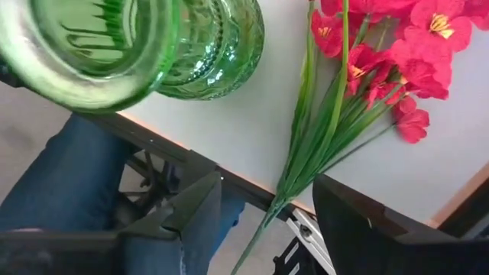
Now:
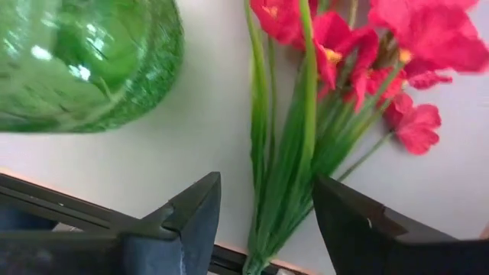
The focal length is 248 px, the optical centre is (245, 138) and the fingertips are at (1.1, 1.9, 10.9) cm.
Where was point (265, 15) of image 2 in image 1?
[319, 34]
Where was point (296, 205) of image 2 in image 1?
[317, 164]
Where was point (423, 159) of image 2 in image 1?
[415, 147]
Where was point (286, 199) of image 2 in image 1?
[311, 159]
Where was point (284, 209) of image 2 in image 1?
[308, 166]
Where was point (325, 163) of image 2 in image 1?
[341, 140]
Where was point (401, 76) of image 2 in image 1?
[402, 90]
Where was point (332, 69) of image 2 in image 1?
[357, 81]
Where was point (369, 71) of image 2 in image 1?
[382, 83]
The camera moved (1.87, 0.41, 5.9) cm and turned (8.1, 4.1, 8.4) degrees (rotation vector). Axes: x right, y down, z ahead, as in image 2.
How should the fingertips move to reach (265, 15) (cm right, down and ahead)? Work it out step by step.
Match in image 1: (319, 34)
Lens distortion: small
With the camera's turn undone = (319, 34) rotated by (-8.1, -4.1, -8.4) degrees = (285, 67)
Disparity in y = 67 - 15 = 52 px
Pixels from centre = 67 - 138 = -71 px
Depth = (focal length * move down - pixels from centre * move ahead) / disparity = (248 * 0.41 - (-71) * 5.9) / 52 = (101.68 - (-418.9)) / 52 = 520.58 / 52 = 10.0 cm
Right of the camera = (x - centre x) * depth / focal length = (265 - 245) * 10.0 / 248 = 0.8 cm
Down from the camera = (y - centre y) * depth / focal length = (15 - 138) * 10.0 / 248 = -5.0 cm
Offset = (right, down, depth) - fingertips = (0.8, -5.0, 10.0) - (1.1, 1.9, 10.9) = (-0.3, -6.9, -0.9) cm
Between the fingers? no
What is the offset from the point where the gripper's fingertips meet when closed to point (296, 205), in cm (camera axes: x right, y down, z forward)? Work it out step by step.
Match in image 1: (317, 164)
Lens distortion: small, but the shift is too small to rely on once the turn is undone
Depth ~ 12.6 cm
Right of the camera = (x - centre x) * depth / focal length = (296 - 245) * 12.6 / 248 = 2.6 cm
Down from the camera = (y - centre y) * depth / focal length = (205 - 138) * 12.6 / 248 = 3.4 cm
Offset = (right, down, depth) - fingertips = (2.6, 3.4, 12.6) - (1.1, 1.9, 10.9) = (1.5, 1.5, 1.7) cm
Between the fingers? no
